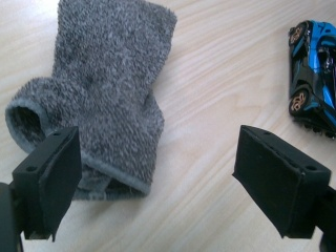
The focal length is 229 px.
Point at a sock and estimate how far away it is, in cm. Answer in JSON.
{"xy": [108, 79], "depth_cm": 13.4}
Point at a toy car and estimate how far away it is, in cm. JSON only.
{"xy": [329, 74], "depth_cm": 19.4}
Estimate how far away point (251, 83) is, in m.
0.217
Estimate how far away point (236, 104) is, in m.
0.204
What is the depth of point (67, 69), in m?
0.163
